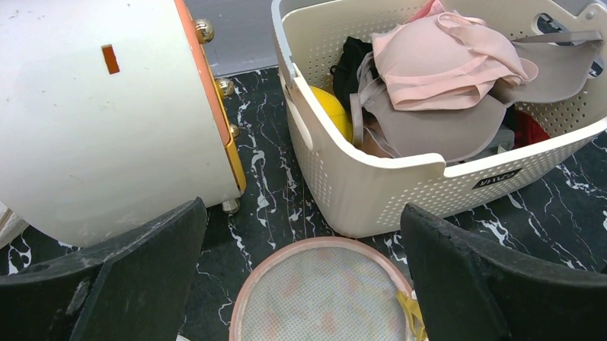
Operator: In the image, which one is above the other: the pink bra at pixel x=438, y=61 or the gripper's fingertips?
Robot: the pink bra at pixel x=438, y=61
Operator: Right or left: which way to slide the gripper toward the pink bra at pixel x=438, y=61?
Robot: right
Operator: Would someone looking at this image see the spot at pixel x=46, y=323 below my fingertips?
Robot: yes
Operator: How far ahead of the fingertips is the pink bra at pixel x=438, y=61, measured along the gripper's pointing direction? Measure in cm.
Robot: 24.1
